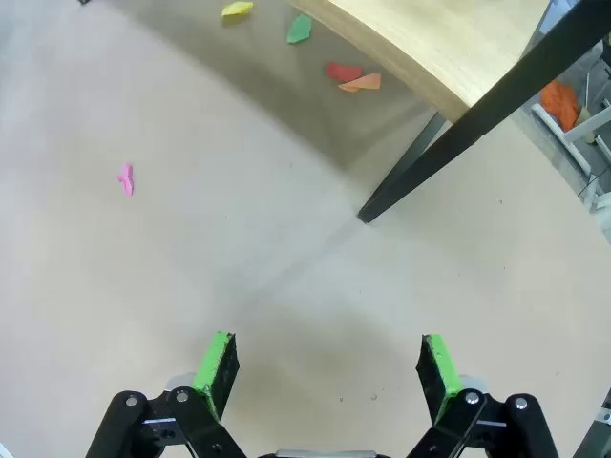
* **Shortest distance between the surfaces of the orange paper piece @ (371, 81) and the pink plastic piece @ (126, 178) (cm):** 18.9
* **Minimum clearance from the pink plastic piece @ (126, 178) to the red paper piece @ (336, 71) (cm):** 18.6
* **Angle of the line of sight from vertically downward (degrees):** 12
